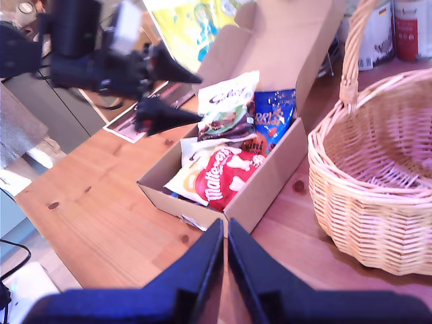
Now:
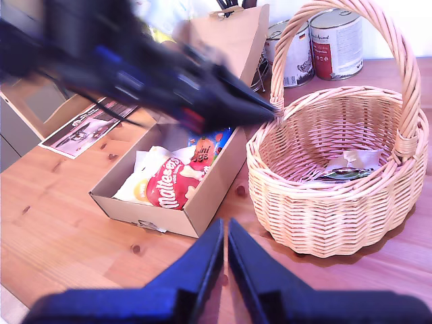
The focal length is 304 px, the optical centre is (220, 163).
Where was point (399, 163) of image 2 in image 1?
out of view
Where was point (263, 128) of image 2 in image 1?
[330, 117]
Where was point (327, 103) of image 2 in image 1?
[413, 88]
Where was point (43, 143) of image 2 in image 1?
[107, 126]
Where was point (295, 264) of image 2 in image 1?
[360, 278]
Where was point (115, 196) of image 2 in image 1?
[166, 184]
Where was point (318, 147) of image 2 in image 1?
[397, 141]
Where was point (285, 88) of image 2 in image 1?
[359, 70]
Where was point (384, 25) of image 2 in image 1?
out of view
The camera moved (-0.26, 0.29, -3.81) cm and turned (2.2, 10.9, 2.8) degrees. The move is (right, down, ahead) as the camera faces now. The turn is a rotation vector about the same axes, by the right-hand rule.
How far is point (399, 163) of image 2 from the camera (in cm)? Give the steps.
In image 1: out of view, so can't triangulate
Depth by eye ~ 29.7 cm
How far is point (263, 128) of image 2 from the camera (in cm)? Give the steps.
In image 1: (330, 117)
Lens distortion: small
Without the rotation = (330, 117) rotated by (-2.2, -10.9, -2.8) degrees = (266, 127)
Shift in x = 266 - 263 = 3 px, too small to triangulate
Depth by eye ~ 39.9 cm
